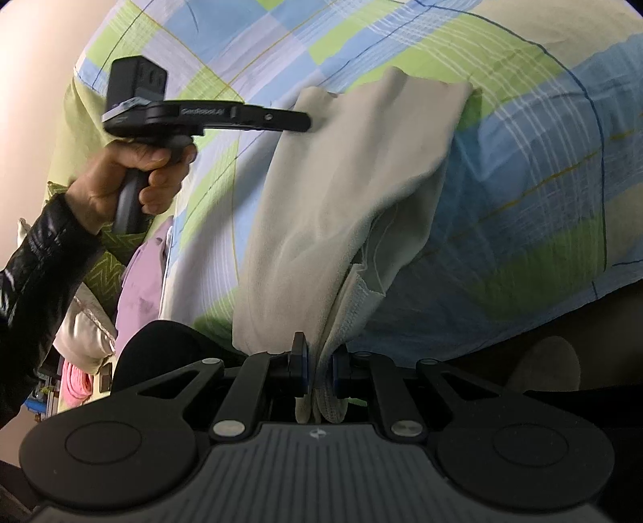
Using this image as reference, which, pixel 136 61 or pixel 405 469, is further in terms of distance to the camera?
pixel 136 61

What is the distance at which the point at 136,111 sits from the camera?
0.701ft

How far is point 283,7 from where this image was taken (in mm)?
459

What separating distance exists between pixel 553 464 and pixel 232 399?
73 mm

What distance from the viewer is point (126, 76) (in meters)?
0.207

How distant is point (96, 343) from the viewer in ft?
2.199

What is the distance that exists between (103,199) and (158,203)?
0.221 ft

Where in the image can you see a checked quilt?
[523, 194]

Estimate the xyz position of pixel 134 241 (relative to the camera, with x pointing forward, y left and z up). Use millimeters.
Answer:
(836, 573, 96)

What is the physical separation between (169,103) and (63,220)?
184mm

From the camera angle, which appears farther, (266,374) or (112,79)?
(112,79)

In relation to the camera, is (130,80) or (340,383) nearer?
(340,383)

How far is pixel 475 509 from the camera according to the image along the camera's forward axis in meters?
0.034

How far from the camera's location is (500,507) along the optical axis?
0.033 meters

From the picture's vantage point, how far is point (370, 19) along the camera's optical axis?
14.42 inches

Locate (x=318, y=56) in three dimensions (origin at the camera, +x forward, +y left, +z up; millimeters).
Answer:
(431, 2, 362)

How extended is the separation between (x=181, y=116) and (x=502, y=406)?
28.0 cm

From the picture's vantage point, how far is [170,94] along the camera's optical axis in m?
0.564

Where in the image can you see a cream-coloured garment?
(334, 194)
